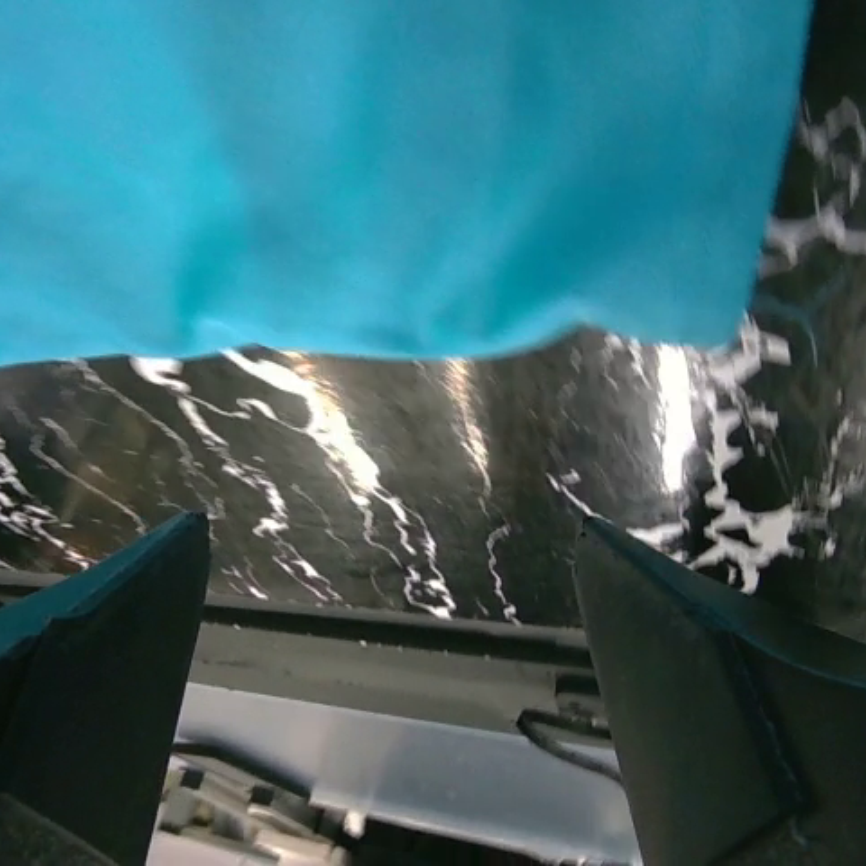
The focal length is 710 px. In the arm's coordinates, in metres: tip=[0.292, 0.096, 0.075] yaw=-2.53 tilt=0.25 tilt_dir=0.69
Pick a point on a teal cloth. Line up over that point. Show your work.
Teal cloth: at (53, 179)
Where the gripper would land: (444, 343)
Gap right in the image ≈ -0.108 m
Gap up in the image ≈ 0.029 m
Image right, in the arm's axes = (cos(yaw), sin(yaw)) = (cos(-2.53), sin(-2.53)) = (-0.819, -0.574)
Image up, in the arm's axes = (-sin(yaw), cos(yaw)) = (0.574, -0.819)
Move = gap right · image right + gap up · image up = -0.108 · (-0.819, -0.574) + 0.029 · (0.574, -0.819) = (0.105, 0.038) m
Target = tip + move = (0.292, 0.096) + (0.105, 0.038) = (0.397, 0.134) m
Length of the move = √(0.105² + 0.038²) = 0.112 m
Lined up before moving (within 0.02 m)? 0.112 ≥ 0.02, so no
